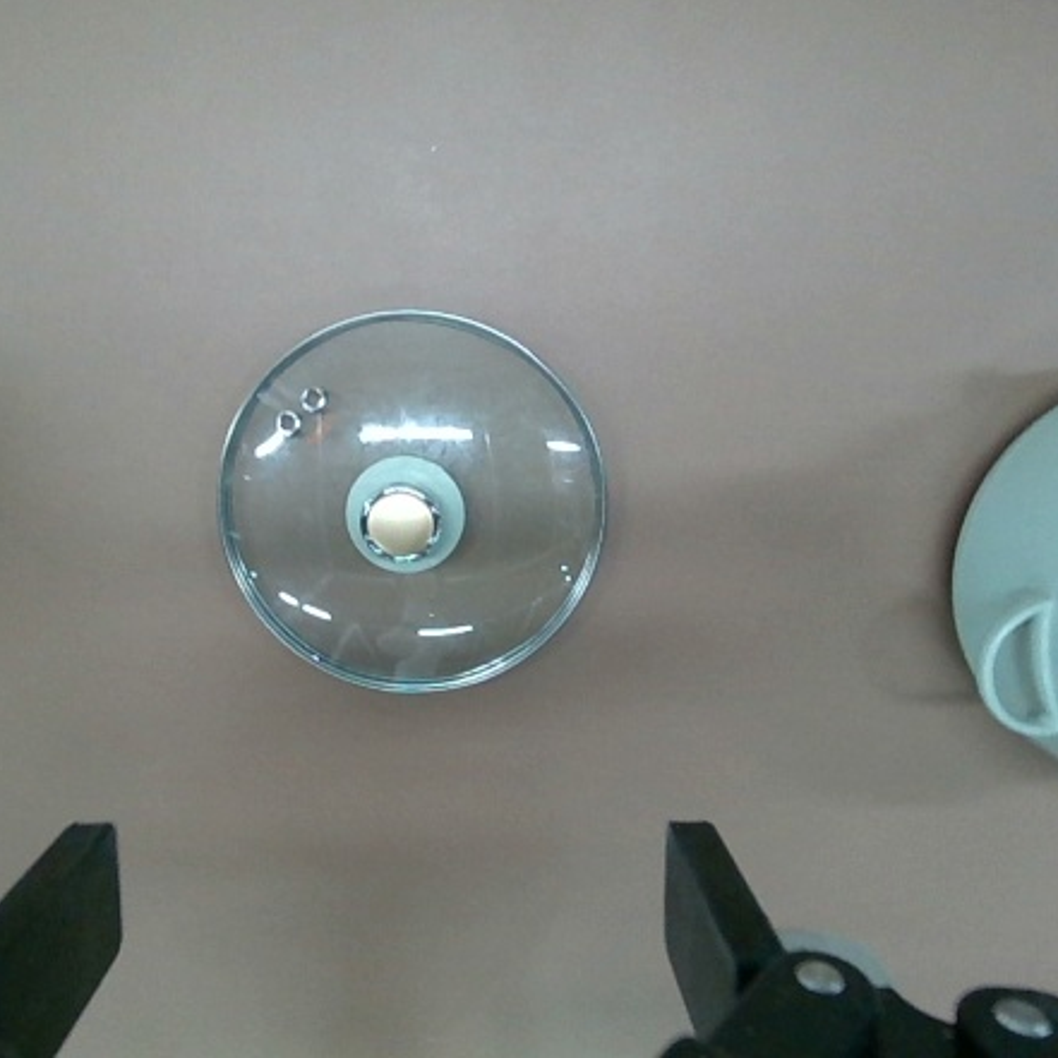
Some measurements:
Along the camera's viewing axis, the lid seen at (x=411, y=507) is 54.3 cm out.
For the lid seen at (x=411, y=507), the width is 23.7 cm.
